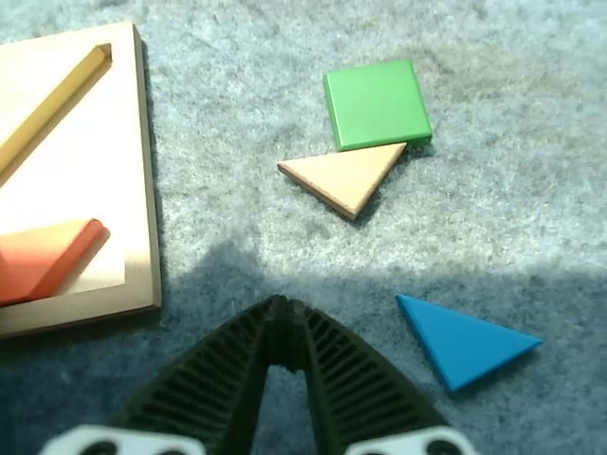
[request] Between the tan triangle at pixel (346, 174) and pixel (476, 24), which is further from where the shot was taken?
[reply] pixel (476, 24)
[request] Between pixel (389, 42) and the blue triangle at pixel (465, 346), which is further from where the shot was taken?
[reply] pixel (389, 42)
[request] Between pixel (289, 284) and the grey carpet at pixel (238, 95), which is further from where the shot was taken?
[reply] the grey carpet at pixel (238, 95)
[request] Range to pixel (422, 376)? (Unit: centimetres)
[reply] about 14.3 centimetres
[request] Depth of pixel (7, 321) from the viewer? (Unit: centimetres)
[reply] about 14.4 centimetres
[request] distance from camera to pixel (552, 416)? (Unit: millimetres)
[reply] about 139 millimetres
